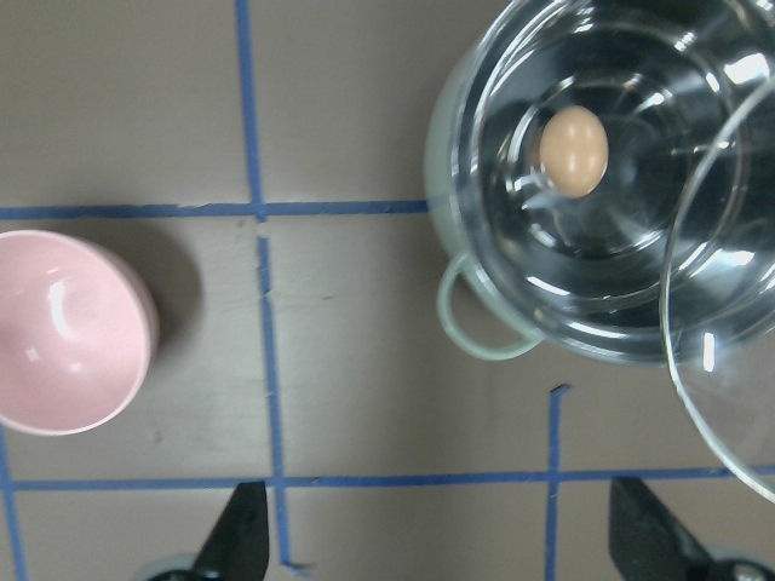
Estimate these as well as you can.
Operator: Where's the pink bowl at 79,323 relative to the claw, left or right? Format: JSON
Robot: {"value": "left"}
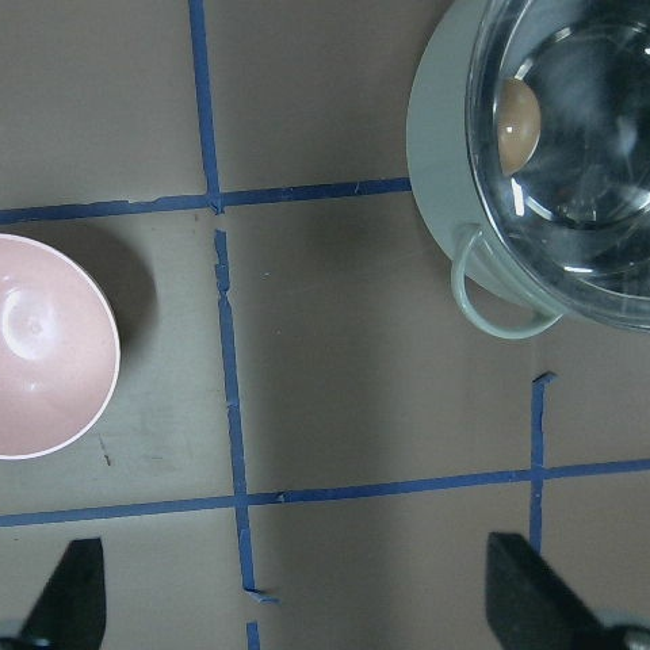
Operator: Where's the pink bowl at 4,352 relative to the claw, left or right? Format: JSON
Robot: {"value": "left"}
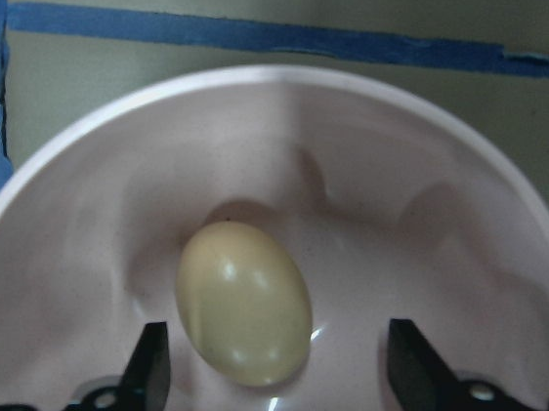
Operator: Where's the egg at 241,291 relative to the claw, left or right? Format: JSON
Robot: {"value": "left"}
